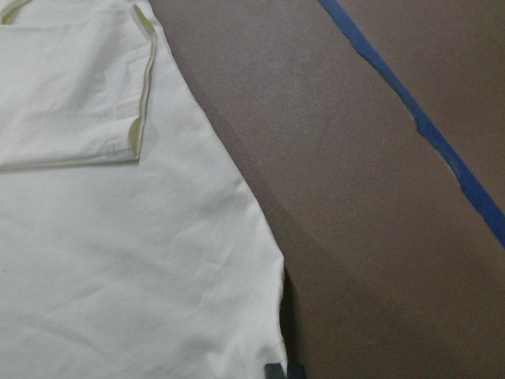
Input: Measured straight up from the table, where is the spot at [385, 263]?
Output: 0.0 cm
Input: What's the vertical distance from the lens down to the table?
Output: 20.9 cm
